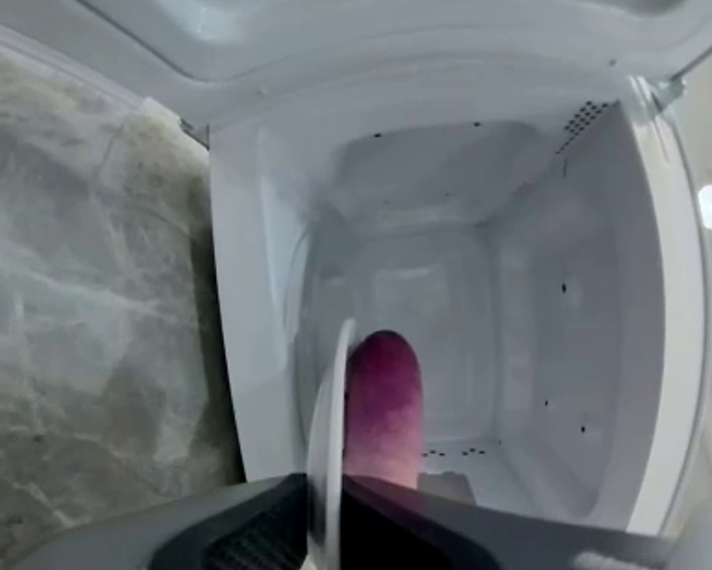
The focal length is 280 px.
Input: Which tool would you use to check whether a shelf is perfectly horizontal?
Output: A spirit level
Input: Find the distance between pixel (335, 563) and the plate near (324, 483).
Output: ~3.2 cm
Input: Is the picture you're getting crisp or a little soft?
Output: A little soft
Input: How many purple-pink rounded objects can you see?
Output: Just one
Input: How far is it from pixel (415, 191) over to pixel (89, 472)?
Output: ~28.8 cm
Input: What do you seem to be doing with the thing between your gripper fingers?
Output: Moving a thin white dish-like item at the opening of a white compartment.
Input: Need the closer of the plate near (324, 483) and pixel (415, 191) to the camera.
Output: The plate near (324, 483)
